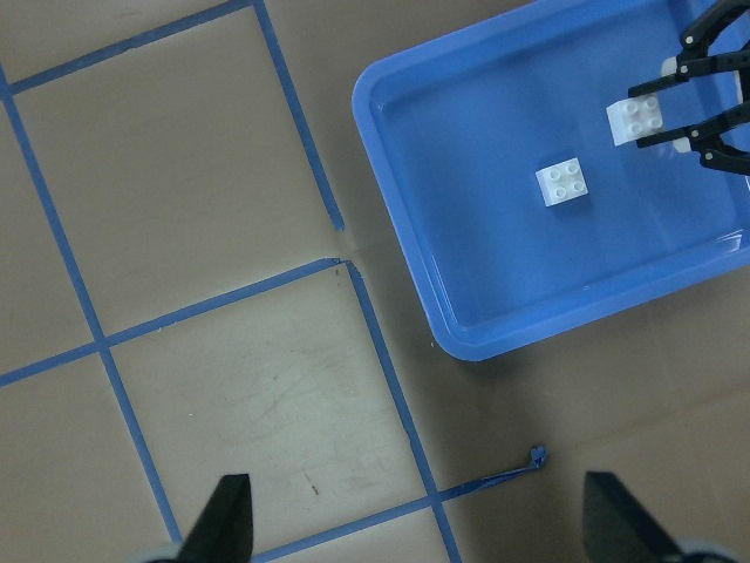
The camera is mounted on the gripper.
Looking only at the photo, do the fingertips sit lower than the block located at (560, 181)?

Yes.

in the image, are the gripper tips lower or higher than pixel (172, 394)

The gripper tips are lower in the image.

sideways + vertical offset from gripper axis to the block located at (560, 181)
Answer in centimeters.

It's 14.1 centimeters right and 11.0 centimeters up in the gripper's frame.

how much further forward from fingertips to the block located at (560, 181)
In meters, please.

The block located at (560, 181) is 0.320 meters ahead.

